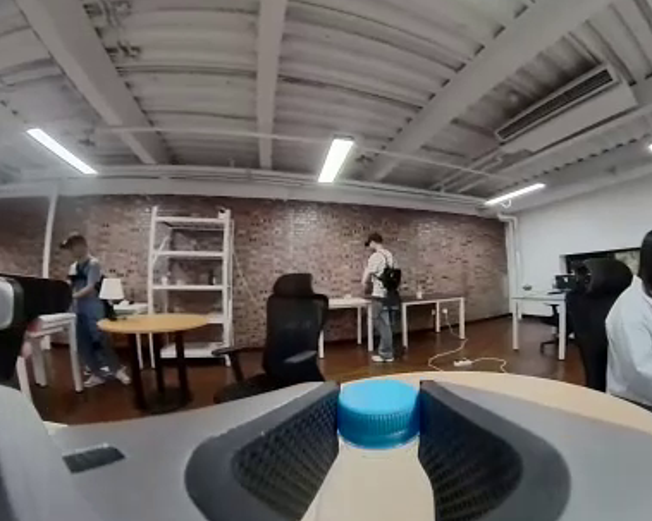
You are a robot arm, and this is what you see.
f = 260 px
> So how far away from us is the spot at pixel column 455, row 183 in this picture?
about 426.5 cm
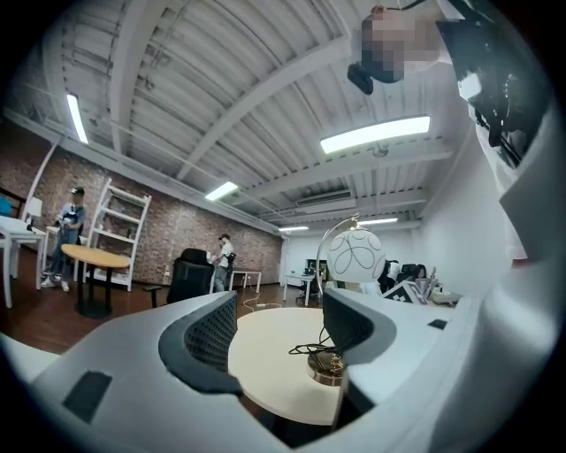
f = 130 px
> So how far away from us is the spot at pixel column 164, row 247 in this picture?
about 280.6 cm
